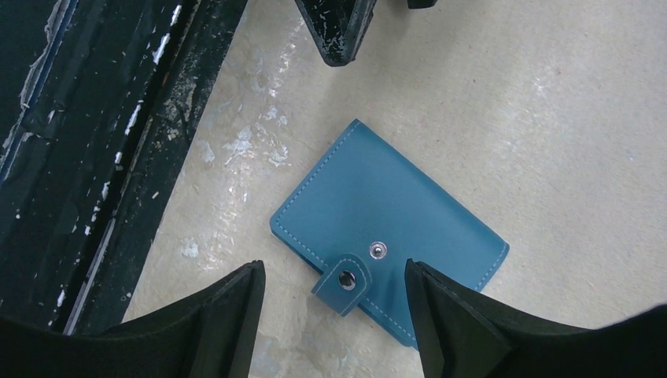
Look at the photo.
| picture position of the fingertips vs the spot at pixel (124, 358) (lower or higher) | Higher. |
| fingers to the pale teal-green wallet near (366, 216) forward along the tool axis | 3.6 cm. |
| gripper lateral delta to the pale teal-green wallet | Right by 1.7 cm. |
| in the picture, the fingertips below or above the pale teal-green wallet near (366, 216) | Below. |
